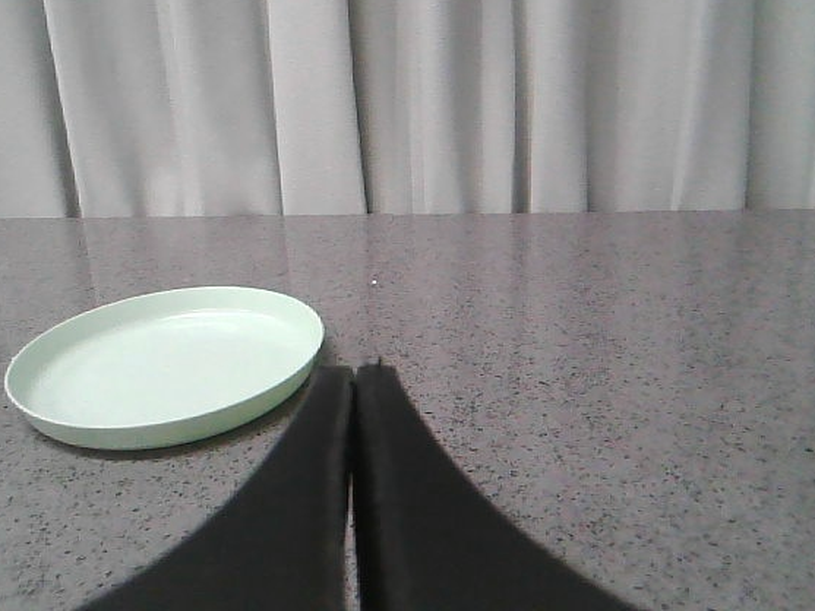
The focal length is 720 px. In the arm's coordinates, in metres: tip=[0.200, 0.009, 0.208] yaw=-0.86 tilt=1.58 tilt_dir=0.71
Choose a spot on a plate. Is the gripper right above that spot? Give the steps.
Plate: at (164, 364)
Going straight down, the gripper lands at: (361, 574)
Offset right in the image: about -0.124 m
Offset up in the image: about 0.297 m
Image right, in the arm's axes = (cos(yaw), sin(yaw)) = (cos(-0.86), sin(-0.86)) = (0.652, -0.758)
Image up, in the arm's axes = (-sin(yaw), cos(yaw)) = (0.758, 0.652)
Move = offset right * image right + offset up * image up = -0.124 * (0.652, -0.758) + 0.297 * (0.758, 0.652) = (0.144, 0.288) m
Goal = tip + move = (0.200, 0.009) + (0.144, 0.288) = (0.344, 0.297) m
Distance to move = sqrt(0.144^2 + 0.288^2) = 0.322 m
Lined up (within 0.02 m)? 0.322 >= 0.02, so no
